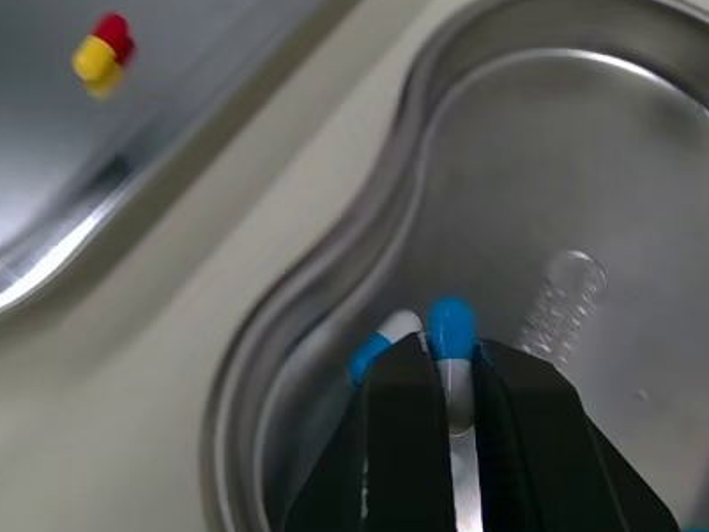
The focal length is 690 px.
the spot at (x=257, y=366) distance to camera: 13.3 cm
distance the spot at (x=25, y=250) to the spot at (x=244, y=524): 6.9 cm
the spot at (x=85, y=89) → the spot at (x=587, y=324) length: 14.0 cm
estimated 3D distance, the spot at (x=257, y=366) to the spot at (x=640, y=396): 8.7 cm
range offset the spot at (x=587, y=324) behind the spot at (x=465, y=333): 5.6 cm
